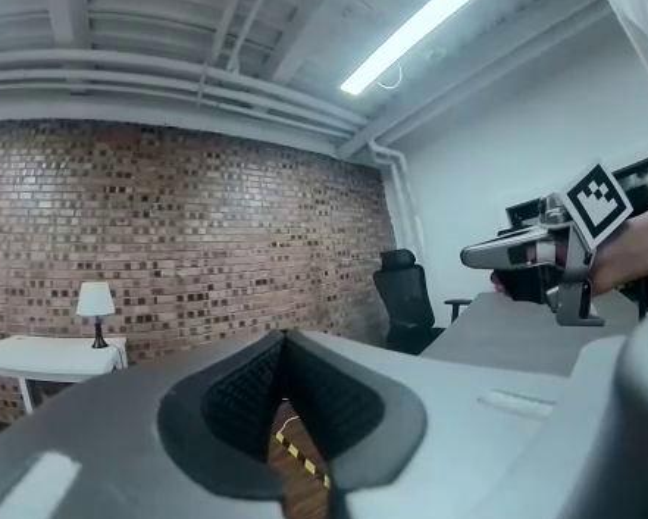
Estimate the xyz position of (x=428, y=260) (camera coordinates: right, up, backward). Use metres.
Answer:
(1.269, -0.042, -2.659)

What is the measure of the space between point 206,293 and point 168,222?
595 mm

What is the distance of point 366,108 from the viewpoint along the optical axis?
8.097ft

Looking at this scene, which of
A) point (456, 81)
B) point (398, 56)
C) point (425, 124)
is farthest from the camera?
point (425, 124)

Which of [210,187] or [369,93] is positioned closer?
[210,187]

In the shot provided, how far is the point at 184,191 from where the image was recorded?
55.51 inches

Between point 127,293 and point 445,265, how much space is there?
3041mm

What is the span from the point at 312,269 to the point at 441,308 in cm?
167.7

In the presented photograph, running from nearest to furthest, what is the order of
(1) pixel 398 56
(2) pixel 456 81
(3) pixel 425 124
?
(1) pixel 398 56 → (2) pixel 456 81 → (3) pixel 425 124

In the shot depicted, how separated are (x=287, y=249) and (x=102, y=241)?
146.4 centimetres

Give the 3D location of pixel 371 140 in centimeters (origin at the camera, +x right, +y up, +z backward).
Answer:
(56.5, 130.3, -224.9)

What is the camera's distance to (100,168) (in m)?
0.992

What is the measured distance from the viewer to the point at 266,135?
76.43 inches

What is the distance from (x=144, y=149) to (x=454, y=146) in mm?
3124

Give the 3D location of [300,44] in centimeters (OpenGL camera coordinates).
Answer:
(-10.7, 157.0, -116.4)

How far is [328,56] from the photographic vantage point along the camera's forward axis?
1.578m

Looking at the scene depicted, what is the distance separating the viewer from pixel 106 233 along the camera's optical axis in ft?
3.415

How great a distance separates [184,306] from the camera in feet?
4.477

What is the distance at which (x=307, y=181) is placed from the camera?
2.208m

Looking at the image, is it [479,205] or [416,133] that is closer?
[479,205]

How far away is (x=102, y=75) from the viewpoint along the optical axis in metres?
0.691

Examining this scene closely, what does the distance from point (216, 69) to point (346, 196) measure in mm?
1869

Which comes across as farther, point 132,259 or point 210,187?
point 210,187
